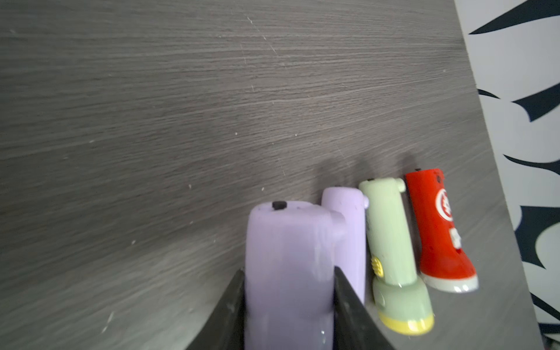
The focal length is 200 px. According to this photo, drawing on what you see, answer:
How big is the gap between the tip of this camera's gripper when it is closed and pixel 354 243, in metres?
0.072

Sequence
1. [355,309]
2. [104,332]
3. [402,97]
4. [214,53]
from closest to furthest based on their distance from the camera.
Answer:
1. [355,309]
2. [104,332]
3. [214,53]
4. [402,97]

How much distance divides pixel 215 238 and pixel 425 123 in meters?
0.292

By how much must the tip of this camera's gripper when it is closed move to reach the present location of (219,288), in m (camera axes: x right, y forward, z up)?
(-0.047, 0.042, -0.029)

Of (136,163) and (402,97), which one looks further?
(402,97)

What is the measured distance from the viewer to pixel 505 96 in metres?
0.370

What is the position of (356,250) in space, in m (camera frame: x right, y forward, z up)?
(0.053, 0.146, -0.058)

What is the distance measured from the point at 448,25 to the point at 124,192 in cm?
49.3

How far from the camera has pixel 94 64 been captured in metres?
0.121

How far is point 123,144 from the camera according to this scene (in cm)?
12.3

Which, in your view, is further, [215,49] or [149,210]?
[215,49]

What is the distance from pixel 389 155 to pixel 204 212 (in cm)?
20.4

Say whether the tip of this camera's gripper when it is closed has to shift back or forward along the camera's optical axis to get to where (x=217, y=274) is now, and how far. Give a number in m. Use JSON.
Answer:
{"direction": "forward", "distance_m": 0.042}

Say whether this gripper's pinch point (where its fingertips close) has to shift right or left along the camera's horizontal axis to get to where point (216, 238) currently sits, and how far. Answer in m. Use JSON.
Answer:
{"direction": "left", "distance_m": 0.049}

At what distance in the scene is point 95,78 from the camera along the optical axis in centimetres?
12.1

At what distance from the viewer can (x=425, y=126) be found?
0.876ft

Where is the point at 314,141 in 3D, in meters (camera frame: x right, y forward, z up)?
(0.027, 0.185, 0.023)

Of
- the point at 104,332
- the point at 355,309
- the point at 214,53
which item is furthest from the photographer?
the point at 214,53

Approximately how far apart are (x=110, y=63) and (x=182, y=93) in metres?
0.042

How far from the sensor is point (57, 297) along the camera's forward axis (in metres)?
0.104

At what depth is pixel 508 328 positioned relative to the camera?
30.3cm

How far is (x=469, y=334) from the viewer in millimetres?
258

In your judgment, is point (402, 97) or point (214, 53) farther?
point (402, 97)

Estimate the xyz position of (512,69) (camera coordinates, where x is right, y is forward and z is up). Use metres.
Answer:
(0.411, 0.354, 0.167)

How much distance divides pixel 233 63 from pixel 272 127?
0.057 metres

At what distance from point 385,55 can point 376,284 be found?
0.247 metres

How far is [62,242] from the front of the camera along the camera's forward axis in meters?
0.107
